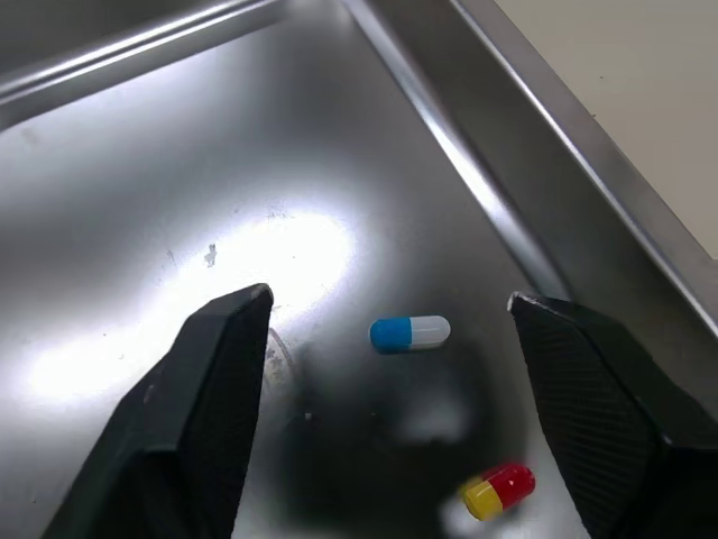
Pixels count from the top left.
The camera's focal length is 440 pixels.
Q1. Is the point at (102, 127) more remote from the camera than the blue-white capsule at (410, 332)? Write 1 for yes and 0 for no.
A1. 1

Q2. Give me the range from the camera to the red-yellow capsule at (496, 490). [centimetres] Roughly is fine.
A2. 10 cm

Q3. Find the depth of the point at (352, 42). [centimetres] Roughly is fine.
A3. 16 cm

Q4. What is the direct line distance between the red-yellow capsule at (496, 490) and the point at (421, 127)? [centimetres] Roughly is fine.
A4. 11 cm

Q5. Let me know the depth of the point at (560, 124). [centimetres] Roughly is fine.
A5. 12 cm

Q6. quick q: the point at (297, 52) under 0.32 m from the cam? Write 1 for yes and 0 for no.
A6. 1

